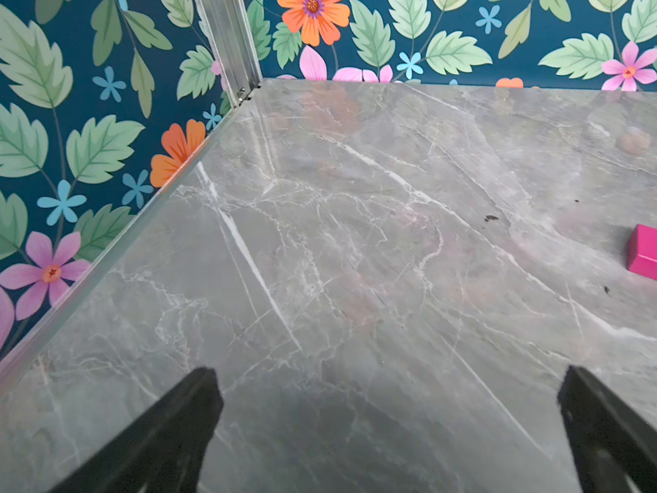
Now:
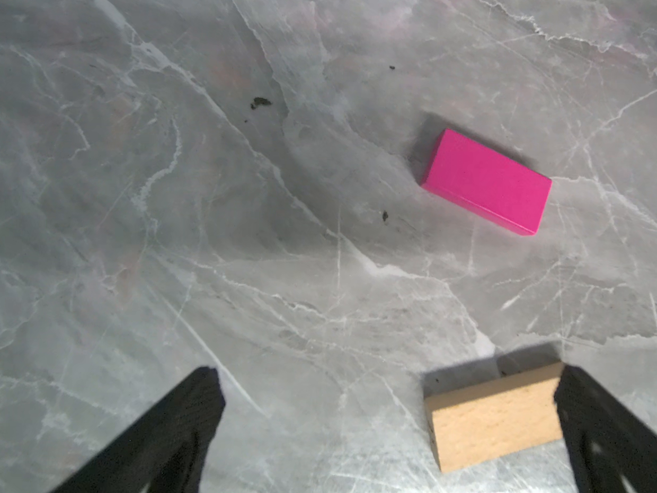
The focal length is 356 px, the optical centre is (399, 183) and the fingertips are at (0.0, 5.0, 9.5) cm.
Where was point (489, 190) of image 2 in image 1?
out of view
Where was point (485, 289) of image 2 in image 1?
out of view
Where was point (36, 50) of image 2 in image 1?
[359, 195]
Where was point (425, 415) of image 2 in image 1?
out of view
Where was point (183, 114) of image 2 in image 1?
[442, 224]
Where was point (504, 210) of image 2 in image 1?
out of view
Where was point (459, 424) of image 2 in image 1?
out of view
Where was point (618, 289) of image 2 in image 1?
out of view
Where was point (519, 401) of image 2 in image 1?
out of view
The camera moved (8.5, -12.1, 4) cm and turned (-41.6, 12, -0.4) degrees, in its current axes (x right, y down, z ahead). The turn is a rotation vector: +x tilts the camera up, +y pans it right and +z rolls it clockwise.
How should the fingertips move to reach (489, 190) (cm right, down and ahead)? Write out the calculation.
Same point in image 1: out of view, so can't triangulate
Depth by eye ≈ 17.4 cm
Right of the camera = (x - centre x) × depth / focal length = (489 - 399) × 17.4 / 356 = 4.4 cm
Down from the camera = (y - centre y) × depth / focal length = (190 - 183) × 17.4 / 356 = 0.3 cm
Offset = (right, down, depth) - fingertips = (4.4, 0.3, 17.4) - (0.0, 5.0, 9.5) = (4.4, -4.7, 7.9) cm
Would closing now pinch that exact spot? no
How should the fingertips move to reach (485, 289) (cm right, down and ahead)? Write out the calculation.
Same point in image 1: out of view, so can't triangulate
Depth by eye ≈ 18.4 cm
Right of the camera ≈ 4.4 cm
Down from the camera ≈ 5.1 cm
Offset = (right, down, depth) - fingertips = (4.4, 5.1, 18.4) - (0.0, 5.0, 9.5) = (4.4, 0.1, 8.9) cm
Would closing now pinch that exact spot? no
